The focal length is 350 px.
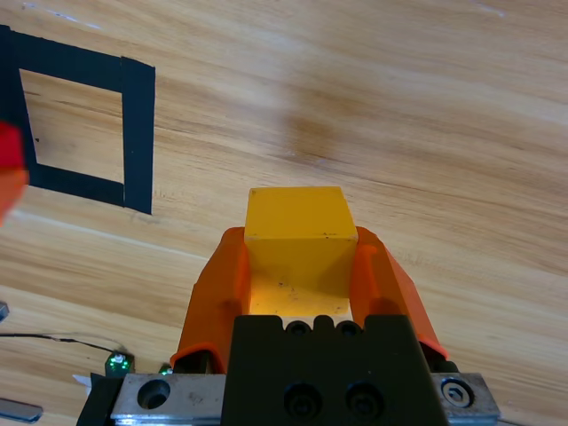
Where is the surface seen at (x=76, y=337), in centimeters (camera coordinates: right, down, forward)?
(-20.6, 11.6, 34.2)

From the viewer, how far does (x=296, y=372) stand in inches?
2.75

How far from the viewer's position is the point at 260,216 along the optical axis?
13.8 cm

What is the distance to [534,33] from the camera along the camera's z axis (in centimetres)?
16.6

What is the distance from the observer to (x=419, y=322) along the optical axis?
0.307ft

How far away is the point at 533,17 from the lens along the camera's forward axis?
16.3 centimetres

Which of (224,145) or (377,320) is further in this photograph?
(224,145)

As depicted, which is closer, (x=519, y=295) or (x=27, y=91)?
(x=27, y=91)

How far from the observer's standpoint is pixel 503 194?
213 mm

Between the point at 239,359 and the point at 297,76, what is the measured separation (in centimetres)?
15.9

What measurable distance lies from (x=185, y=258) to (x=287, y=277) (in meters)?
0.153

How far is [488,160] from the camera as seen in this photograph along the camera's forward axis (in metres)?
0.202

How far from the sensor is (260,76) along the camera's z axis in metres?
0.191

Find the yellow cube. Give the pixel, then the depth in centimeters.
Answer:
[298,248], 12.8 centimeters

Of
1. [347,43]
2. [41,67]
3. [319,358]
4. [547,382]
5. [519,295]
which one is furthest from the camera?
[547,382]

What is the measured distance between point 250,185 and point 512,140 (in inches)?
6.15

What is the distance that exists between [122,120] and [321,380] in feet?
0.667

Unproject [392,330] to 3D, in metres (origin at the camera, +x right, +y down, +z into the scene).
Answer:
(0.025, 0.025, 0.079)
